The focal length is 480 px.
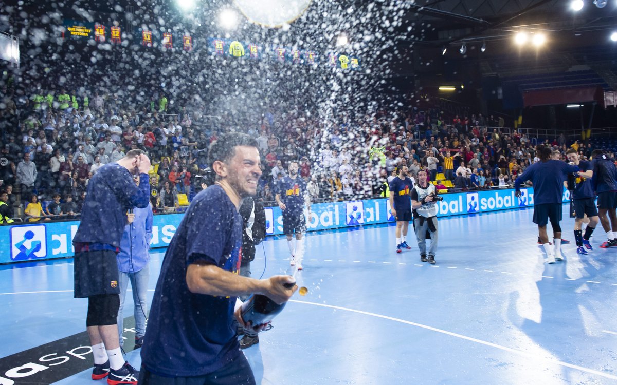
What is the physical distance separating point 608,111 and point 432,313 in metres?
38.4

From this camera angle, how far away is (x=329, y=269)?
8750 mm

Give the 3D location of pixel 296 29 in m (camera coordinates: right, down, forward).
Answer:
(-0.63, -8.95, 25.98)

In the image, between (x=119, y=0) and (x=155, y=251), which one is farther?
(x=119, y=0)

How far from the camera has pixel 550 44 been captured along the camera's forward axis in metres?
32.9

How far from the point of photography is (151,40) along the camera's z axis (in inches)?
761

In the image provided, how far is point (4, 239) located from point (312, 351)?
9.57 meters

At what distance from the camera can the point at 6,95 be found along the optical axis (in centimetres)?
1559

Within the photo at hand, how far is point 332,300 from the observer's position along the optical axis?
251 inches

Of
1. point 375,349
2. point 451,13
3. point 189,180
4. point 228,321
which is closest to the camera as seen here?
point 228,321

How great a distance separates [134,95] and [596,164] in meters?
17.2

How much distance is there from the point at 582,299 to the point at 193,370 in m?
5.46

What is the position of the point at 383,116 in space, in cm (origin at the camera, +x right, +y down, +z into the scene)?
(418, -427, 2656)

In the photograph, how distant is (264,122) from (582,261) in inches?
545

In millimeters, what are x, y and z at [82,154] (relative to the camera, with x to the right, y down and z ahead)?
(-6422, -1074, 13508)

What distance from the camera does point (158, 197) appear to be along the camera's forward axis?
13875 mm

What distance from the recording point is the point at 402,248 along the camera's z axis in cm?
1087

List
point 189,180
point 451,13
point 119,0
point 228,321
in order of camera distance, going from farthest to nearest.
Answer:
1. point 451,13
2. point 119,0
3. point 189,180
4. point 228,321

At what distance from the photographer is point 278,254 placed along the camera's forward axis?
423 inches

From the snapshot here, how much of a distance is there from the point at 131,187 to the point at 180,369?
2.14m

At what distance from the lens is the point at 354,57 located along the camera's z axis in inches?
1032

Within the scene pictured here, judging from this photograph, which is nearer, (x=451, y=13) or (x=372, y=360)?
(x=372, y=360)

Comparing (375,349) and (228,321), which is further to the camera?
(375,349)
